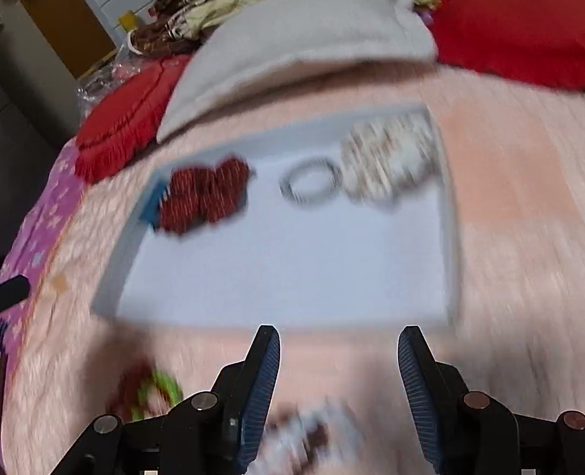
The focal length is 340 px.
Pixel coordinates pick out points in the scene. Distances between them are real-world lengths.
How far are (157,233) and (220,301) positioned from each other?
15.1 cm

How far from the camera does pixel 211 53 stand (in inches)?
17.71

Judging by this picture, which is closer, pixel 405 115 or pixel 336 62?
pixel 405 115

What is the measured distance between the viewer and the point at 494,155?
247mm

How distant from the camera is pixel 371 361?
0.200m

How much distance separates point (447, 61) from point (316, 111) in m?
0.173

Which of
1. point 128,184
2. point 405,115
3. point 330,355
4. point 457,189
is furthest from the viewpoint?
point 128,184

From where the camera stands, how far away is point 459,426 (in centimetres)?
6.4

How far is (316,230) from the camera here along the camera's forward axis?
279 millimetres

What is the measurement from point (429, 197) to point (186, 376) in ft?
0.790

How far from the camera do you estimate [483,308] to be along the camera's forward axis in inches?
7.32

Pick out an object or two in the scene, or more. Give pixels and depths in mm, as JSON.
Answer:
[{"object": "tray", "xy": [286, 276], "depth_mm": 265}]

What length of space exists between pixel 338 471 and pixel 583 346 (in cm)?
16.8

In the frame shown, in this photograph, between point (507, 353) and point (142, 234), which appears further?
point (142, 234)

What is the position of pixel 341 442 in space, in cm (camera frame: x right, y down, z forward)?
(2.7, 12.3, 17.7)

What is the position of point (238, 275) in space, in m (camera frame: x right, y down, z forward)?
(-0.046, 0.032, 0.287)

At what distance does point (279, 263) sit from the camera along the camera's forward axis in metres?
0.275

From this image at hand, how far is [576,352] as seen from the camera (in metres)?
0.141
